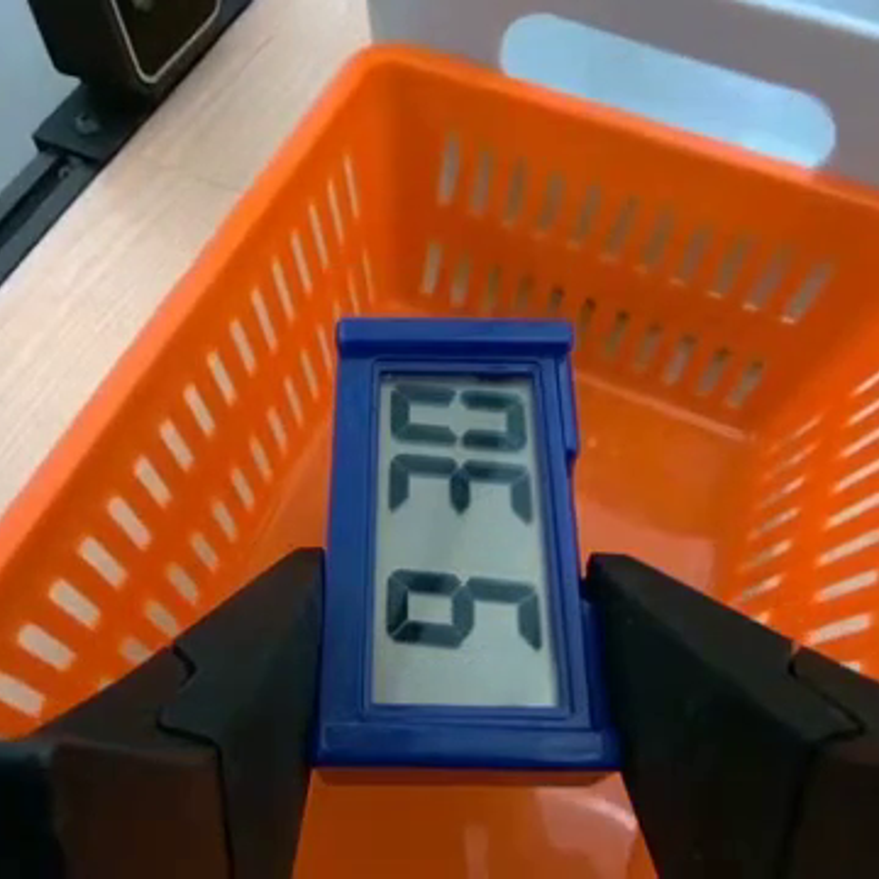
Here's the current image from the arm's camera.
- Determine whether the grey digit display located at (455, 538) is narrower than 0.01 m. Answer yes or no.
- No
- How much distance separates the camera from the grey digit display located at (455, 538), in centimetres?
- Close to 9.9 cm.
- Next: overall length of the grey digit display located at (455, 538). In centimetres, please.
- It's about 4.3 cm long.
